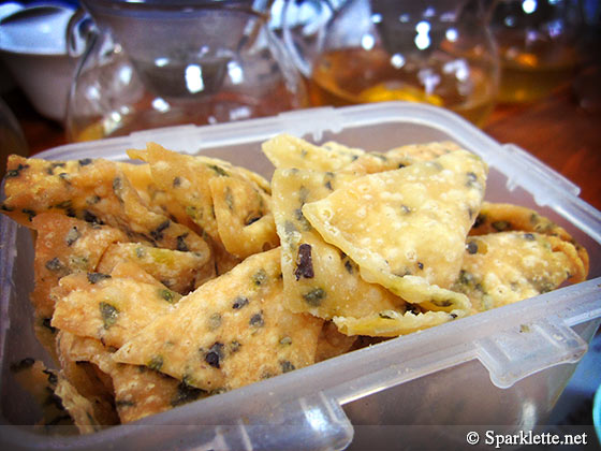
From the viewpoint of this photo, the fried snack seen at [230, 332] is 7.2 inches away.
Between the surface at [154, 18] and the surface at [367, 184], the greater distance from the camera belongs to the surface at [154, 18].
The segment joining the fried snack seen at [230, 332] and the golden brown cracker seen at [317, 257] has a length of 1.1 inches.
